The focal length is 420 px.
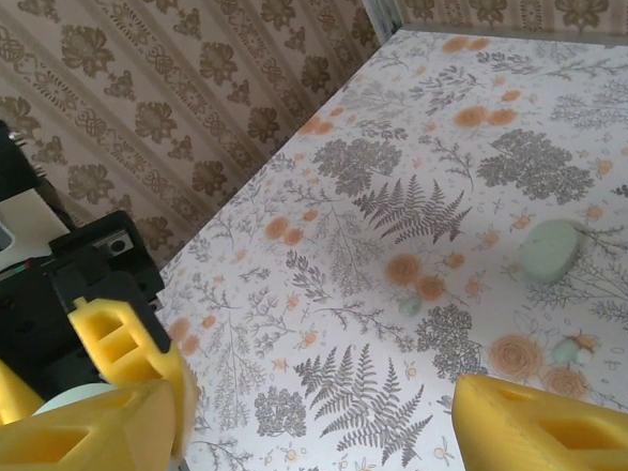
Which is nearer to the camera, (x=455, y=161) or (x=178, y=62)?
(x=455, y=161)

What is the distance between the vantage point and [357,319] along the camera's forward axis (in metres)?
0.461

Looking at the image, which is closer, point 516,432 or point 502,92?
point 516,432

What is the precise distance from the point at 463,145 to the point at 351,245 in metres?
0.193

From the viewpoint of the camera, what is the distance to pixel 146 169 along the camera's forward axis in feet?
2.272

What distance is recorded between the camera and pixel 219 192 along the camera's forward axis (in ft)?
2.581

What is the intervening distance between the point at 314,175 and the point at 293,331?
0.258 meters

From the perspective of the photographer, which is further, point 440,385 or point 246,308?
point 246,308

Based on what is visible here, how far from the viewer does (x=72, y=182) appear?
63.6cm

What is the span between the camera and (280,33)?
2.393 ft

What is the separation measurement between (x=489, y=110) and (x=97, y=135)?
566 millimetres

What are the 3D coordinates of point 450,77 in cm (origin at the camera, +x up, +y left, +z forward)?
(23.5, -20.4, 62.2)

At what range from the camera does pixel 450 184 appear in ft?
1.663

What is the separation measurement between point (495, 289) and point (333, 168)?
0.310 metres

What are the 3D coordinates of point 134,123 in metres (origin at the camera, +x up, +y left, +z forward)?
(0.177, 0.284, 0.654)

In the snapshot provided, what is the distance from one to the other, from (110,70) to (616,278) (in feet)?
2.206

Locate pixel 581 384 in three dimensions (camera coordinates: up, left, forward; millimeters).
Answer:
(-118, -211, 328)

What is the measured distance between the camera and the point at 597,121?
459mm

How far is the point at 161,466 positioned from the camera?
0.086 metres

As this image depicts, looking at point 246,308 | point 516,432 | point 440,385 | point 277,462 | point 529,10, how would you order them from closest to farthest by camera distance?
point 516,432, point 440,385, point 277,462, point 246,308, point 529,10

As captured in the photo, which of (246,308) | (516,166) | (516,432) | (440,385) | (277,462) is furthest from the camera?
(246,308)

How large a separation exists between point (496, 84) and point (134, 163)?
22.09 inches

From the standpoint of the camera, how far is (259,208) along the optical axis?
0.665m
